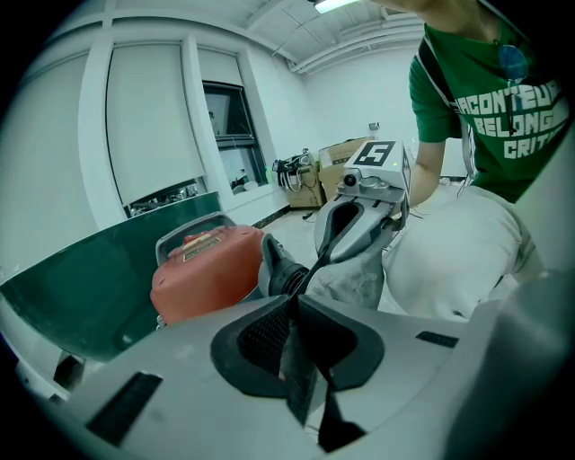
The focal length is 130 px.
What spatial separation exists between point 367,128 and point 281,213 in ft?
6.899

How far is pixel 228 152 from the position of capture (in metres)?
1.440

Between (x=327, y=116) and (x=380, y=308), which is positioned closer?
(x=380, y=308)

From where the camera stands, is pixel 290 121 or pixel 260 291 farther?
pixel 290 121

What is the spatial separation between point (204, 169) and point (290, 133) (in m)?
1.331

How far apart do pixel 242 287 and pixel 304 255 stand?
722 millimetres

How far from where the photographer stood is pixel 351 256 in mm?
140

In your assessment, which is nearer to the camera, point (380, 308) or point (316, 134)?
point (380, 308)

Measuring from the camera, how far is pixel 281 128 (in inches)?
63.48

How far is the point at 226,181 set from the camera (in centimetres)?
116.6

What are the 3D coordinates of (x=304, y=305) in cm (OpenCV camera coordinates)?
(1.0, 5.8, 9.5)

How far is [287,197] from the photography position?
1.792 metres

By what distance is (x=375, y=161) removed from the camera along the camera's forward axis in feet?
0.518

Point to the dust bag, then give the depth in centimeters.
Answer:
(358,273), 12.5 centimeters

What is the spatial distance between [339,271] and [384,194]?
0.118 meters

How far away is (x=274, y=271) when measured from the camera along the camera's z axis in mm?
159

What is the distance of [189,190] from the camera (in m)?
1.097

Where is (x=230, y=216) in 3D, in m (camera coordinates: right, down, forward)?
(-0.569, -0.117, 1.218)
